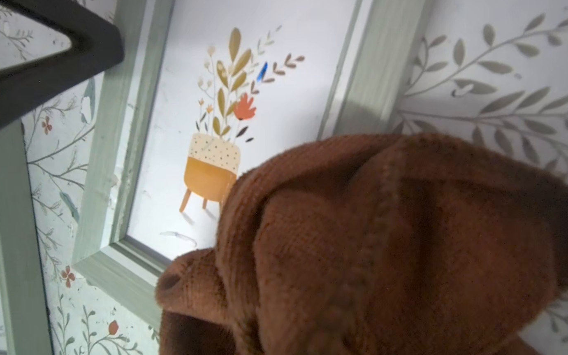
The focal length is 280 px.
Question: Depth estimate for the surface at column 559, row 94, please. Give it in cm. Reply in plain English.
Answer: It's about 8.8 centimeters away.

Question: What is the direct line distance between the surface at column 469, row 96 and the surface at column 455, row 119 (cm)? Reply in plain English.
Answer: It's about 0.8 centimeters.

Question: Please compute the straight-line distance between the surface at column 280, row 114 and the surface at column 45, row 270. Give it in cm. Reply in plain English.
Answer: I get 22.2 centimeters.

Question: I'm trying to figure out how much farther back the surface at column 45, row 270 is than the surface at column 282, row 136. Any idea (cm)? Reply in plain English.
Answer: My estimate is 8.8 centimeters.

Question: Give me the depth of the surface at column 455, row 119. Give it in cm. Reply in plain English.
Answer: That's 10.0 centimeters.

